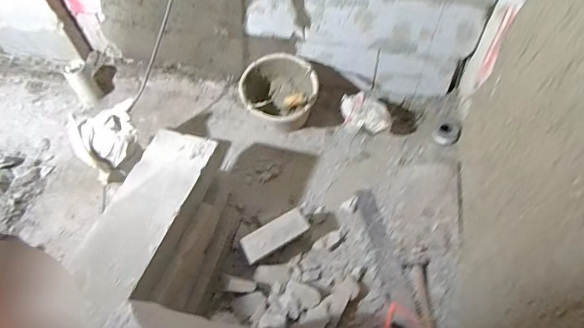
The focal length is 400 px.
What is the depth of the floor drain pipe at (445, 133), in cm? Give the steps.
Opposite edges: (432, 133), (461, 133)
Physical span ≈ 10.5 cm
Apparent span = 461 - 432 = 29 px
Distance from the camera = focal length · physical span / apparent span = 400 · 10.5 / 29 = 144.8 cm
